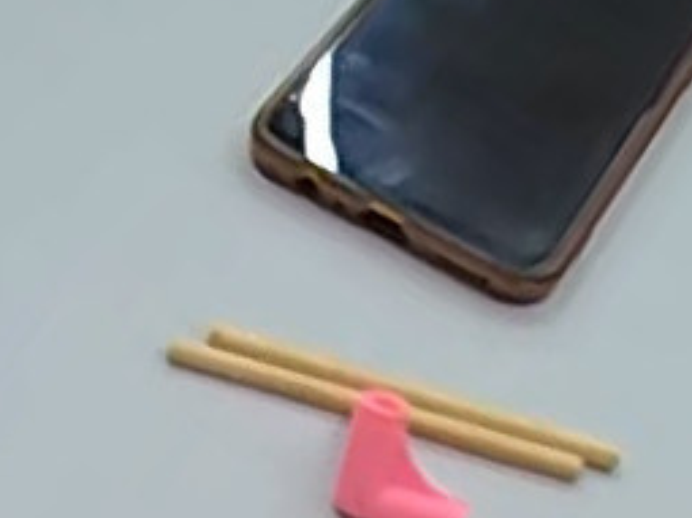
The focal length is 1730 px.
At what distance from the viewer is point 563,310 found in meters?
0.38

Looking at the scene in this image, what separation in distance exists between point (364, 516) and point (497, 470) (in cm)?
3.2

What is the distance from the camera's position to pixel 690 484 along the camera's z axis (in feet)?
1.16

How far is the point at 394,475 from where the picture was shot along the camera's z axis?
1.067 ft

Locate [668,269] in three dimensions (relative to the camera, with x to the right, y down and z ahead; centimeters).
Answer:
(7.1, 0.2, 38.9)

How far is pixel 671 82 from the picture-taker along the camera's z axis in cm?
41.4

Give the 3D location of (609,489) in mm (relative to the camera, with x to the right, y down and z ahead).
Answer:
(52, 46, 348)

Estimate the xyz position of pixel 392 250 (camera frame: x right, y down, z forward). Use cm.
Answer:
(1.0, -0.2, 37.7)

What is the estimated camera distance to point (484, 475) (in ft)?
1.12

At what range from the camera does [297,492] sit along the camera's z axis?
33.4 cm

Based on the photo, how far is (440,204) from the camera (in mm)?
378

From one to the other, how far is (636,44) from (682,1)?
0.071ft

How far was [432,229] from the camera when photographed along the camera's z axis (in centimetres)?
37.4

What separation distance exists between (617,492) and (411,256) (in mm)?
68

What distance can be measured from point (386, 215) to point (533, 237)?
32mm

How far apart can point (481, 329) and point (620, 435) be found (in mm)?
36

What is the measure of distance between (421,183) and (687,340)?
66mm

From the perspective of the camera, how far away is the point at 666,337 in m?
0.38
